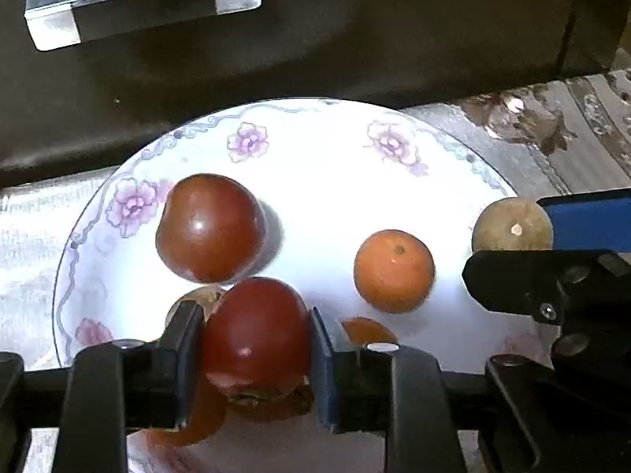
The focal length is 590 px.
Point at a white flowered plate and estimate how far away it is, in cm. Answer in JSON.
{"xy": [342, 172], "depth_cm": 25.7}
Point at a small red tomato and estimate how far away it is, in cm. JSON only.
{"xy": [254, 343], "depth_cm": 13.7}
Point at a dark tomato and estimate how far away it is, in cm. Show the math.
Position in the image: (211, 232)
Edge pixels: (197, 281), (228, 178)
Apparent size = √((228 - 197)² + (281 - 178)²) = 108 px
True size ≈ 3.9 cm
Distance from the camera = focal length × true size / apparent size = 590 × 3.9 / 108 = 21.3 cm
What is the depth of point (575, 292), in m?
0.115
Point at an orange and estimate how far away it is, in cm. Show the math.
Position in the image: (395, 268)
Edge pixels: (358, 250), (428, 292)
Apparent size = √((428 - 358)² + (292 - 250)²) = 82 px
True size ≈ 3.0 cm
Distance from the camera = focal length × true size / apparent size = 590 × 3.0 / 82 = 21.6 cm
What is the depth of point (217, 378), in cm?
14.0
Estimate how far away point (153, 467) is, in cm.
15.8
